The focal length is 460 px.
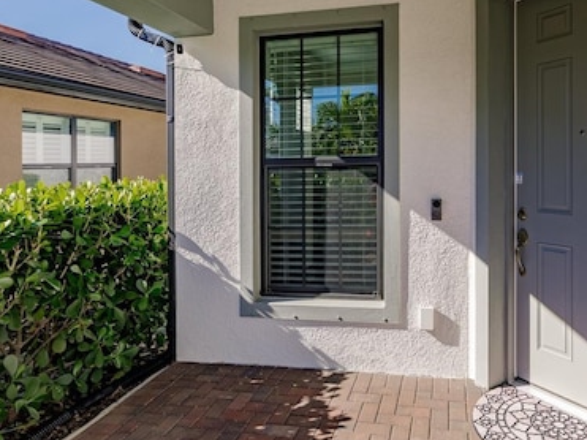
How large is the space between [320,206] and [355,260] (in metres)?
0.48

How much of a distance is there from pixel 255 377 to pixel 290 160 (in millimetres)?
1569

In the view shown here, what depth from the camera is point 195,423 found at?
2850 millimetres

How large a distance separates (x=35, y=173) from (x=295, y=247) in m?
5.04

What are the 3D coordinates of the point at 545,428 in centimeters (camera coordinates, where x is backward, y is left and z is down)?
(-244, -140, 115)

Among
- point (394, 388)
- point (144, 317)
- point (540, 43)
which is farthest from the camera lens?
point (144, 317)

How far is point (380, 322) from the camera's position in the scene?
128 inches

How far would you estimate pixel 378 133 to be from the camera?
3241mm

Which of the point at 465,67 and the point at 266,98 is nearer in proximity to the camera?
the point at 465,67

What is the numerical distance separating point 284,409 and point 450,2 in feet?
9.28

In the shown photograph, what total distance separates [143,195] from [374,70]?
81.0 inches

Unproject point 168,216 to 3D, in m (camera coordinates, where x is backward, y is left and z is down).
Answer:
(-3.75, 0.93, -0.04)

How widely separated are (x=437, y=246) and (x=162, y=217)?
7.34 feet

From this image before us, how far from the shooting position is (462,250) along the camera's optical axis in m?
3.00

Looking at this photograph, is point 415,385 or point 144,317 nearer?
point 415,385

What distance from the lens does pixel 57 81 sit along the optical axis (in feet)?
21.5

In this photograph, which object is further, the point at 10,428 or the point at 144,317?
the point at 144,317

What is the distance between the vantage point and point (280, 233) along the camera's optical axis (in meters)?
3.58

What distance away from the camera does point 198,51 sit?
3537mm

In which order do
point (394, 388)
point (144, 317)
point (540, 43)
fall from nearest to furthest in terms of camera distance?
point (540, 43)
point (394, 388)
point (144, 317)

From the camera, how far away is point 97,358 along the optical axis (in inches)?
127

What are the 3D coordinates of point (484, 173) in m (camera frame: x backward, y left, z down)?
(-2.77, -1.23, -0.30)

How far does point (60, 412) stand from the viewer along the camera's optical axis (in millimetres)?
3070
